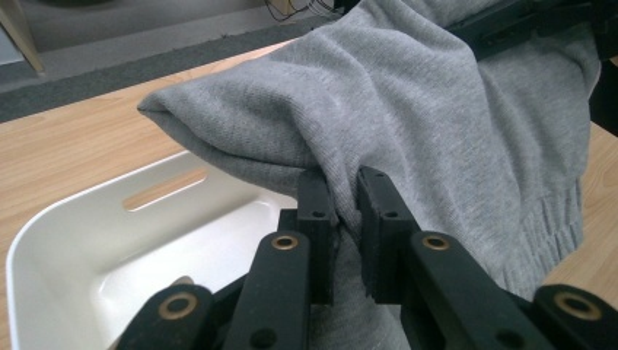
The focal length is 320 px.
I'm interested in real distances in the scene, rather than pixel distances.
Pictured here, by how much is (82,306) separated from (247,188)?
16.8cm

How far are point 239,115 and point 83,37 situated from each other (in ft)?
5.672

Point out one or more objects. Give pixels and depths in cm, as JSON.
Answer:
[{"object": "white bin", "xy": [95, 234], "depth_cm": 24.8}, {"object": "cloth", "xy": [408, 117], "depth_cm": 13.9}]

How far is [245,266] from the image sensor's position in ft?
0.982

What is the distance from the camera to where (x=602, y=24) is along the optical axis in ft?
0.460

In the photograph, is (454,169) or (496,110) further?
(496,110)

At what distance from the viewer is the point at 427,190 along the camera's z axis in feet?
0.439

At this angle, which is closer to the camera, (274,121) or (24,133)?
(274,121)

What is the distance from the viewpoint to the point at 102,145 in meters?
0.361

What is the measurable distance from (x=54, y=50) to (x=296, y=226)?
1731 millimetres

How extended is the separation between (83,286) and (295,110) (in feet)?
0.888

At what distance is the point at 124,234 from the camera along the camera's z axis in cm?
26.7

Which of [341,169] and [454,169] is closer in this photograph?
[341,169]

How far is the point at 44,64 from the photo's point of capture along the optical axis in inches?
49.98

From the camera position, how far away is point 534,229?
0.190 m

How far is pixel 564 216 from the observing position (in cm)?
19.8

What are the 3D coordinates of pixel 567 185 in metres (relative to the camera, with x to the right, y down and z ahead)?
(0.160, 0.007, 0.195)

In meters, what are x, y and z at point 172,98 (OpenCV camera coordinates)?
(-0.047, -0.026, 0.109)
